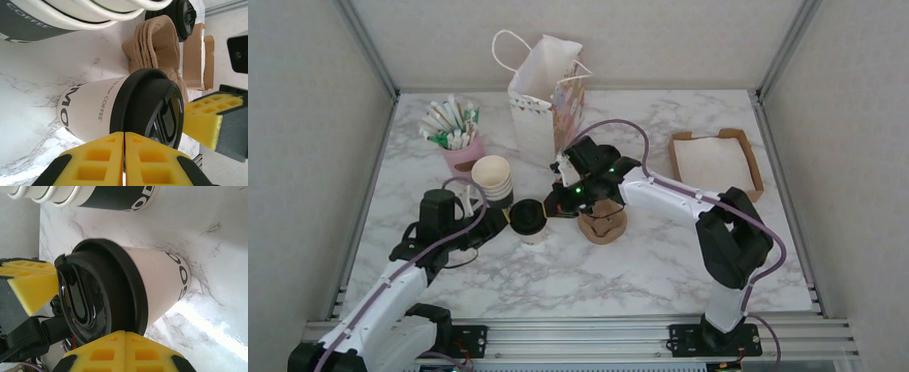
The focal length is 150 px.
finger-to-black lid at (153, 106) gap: 2.7 cm
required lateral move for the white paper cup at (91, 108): left
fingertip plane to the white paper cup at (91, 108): 2.9 cm
